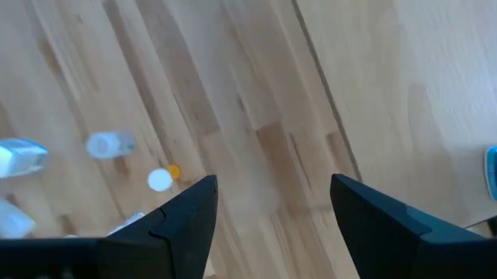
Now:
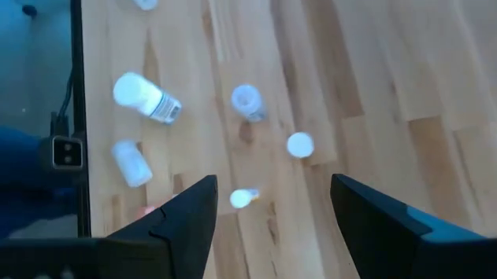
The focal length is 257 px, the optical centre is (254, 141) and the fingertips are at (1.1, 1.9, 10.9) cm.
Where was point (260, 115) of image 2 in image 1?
[129, 146]
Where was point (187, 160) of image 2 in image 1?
[69, 201]
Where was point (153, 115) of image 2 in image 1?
[9, 175]
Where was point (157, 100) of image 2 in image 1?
[8, 160]
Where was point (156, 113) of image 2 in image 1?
[14, 173]
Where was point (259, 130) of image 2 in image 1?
[132, 159]
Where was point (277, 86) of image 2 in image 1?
[139, 117]
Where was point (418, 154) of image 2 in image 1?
[267, 156]
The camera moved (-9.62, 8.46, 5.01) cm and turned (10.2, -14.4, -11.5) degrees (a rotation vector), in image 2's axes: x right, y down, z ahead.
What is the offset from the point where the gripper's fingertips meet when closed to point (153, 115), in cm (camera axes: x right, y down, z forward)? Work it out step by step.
Match in image 1: (9, 175)
Lens distortion: small
Without the rotation = (9, 175) rotated by (-10.2, 14.4, 11.5) degrees = (101, 176)
Shift in y = 176 - 115 = 61 px
Pixels from centre = 176 - 141 = 35 px
Depth = (focal length × move down - pixels from centre × move ahead) / shift = (257 × 8.46 - 35 × 5.01) / 61 = (2174.22 - 175.35) / 61 = 1998.87 / 61 = 32.8 cm
Right of the camera = (x - centre x) × depth / focal length = (153 - 254) × 32.8 / 257 = -12.9 cm
Down from the camera = (y - centre y) × depth / focal length = (115 - 141) × 32.8 / 257 = -3.3 cm
From the fingertips = (right, down, depth) - fingertips = (-12.9, -3.3, 32.8) - (1.1, 1.9, 10.9) = (-14.0, -5.2, 21.9) cm
Would closing now pinch that exact spot? no
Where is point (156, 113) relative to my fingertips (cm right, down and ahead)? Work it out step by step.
Match in image 1: (14, 173)
Lens distortion: small
Without the rotation = (14, 173) rotated by (-10.2, 14.4, 11.5) degrees = (105, 175)
Shift in y = 175 - 113 = 62 px
Pixels from centre = 175 - 141 = 34 px
Depth = (focal length × move down - pixels from centre × move ahead) / shift = (257 × 8.46 - 34 × 5.01) / 62 = (2174.22 - 170.34) / 62 = 2003.88 / 62 = 32.3 cm
Right of the camera = (x - centre x) × depth / focal length = (156 - 254) × 32.3 / 257 = -12.3 cm
Down from the camera = (y - centre y) × depth / focal length = (113 - 141) × 32.3 / 257 = -3.5 cm
From the fingertips = (right, down, depth) - fingertips = (-12.3, -3.5, 32.3) - (1.1, 1.9, 10.9) = (-13.4, -5.4, 21.4) cm
Would closing now pinch that exact spot? no
